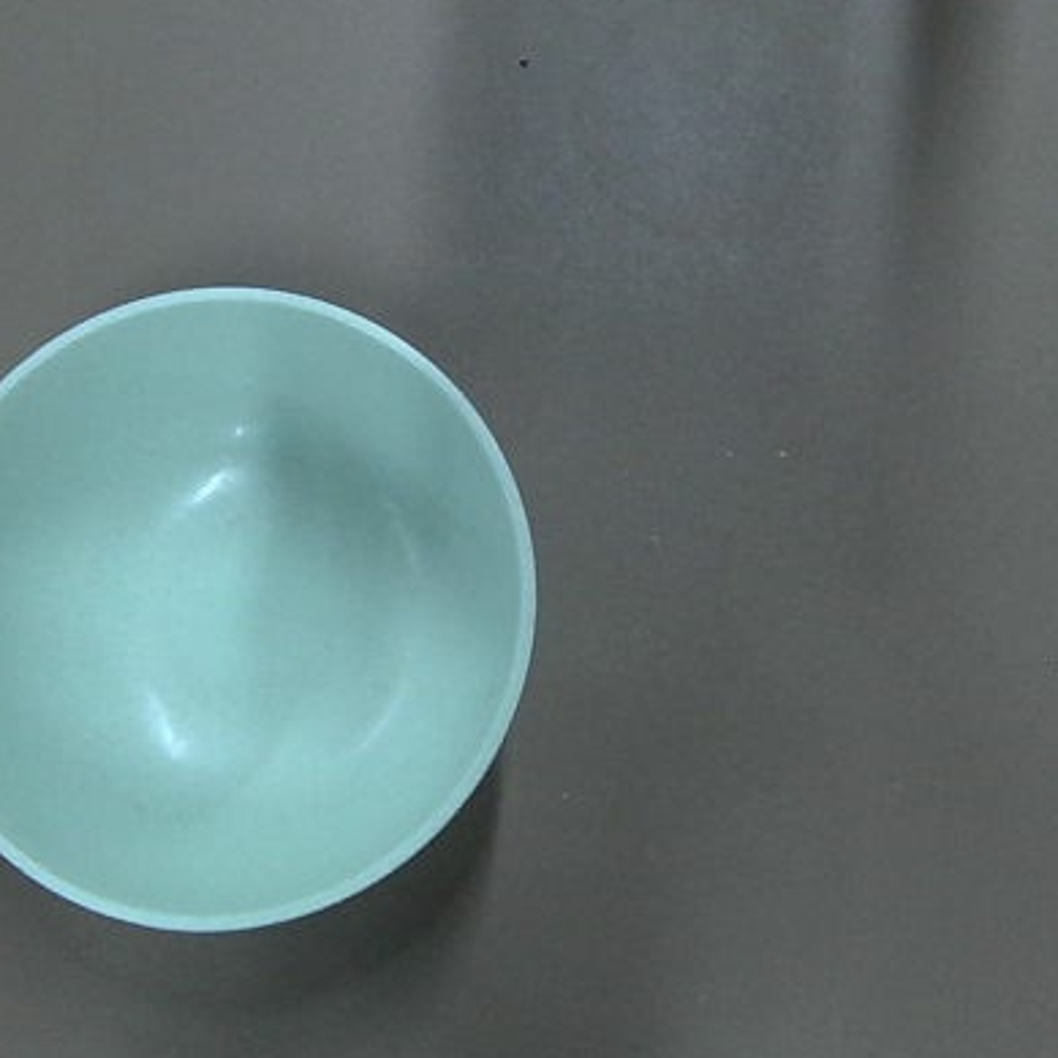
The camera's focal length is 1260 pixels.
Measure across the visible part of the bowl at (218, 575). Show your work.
True size ≈ 13.4 cm
Opposite edges: (217, 289), (217, 928)
Apparent size = 928 - 289 = 639 px
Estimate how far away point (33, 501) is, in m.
0.29
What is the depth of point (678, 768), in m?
0.30
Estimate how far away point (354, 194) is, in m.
0.33
